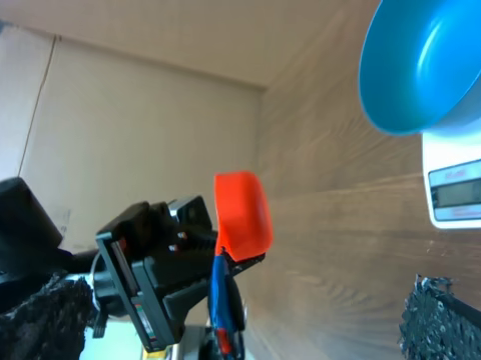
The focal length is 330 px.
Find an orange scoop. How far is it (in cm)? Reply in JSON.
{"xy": [245, 238], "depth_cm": 20.4}
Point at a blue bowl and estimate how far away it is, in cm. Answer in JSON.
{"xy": [433, 38], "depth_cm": 34.0}
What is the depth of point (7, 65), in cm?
85.4
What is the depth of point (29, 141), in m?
0.86
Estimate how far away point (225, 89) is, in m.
1.03
